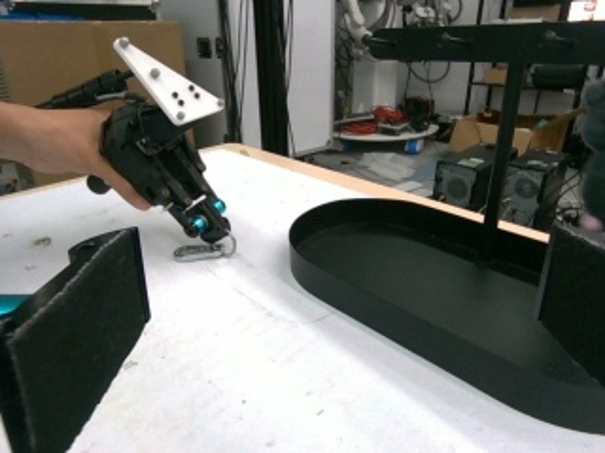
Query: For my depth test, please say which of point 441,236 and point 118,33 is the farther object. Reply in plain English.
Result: Point 118,33 is deeper.
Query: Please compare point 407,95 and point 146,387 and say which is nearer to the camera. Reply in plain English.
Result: Point 146,387 is nearer.
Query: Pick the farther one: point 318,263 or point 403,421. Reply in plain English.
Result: Point 318,263 is deeper.
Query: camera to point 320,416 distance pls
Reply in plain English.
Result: Approximately 22.8 cm.
